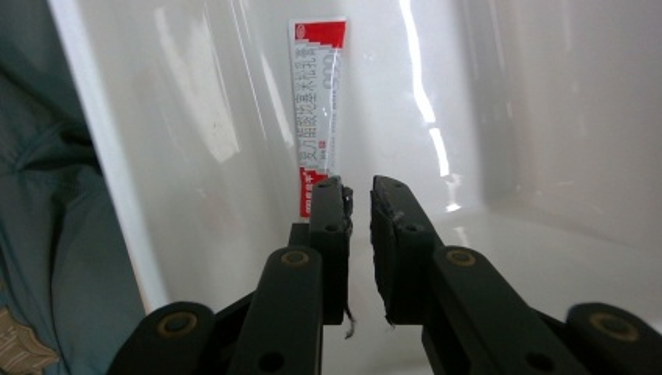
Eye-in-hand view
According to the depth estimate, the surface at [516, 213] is 217 mm from the camera.
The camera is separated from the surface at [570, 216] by 215 mm.
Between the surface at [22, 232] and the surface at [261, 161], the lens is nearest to the surface at [261, 161].
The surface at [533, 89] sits 206 mm from the camera.
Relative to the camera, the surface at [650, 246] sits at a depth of 214 mm.
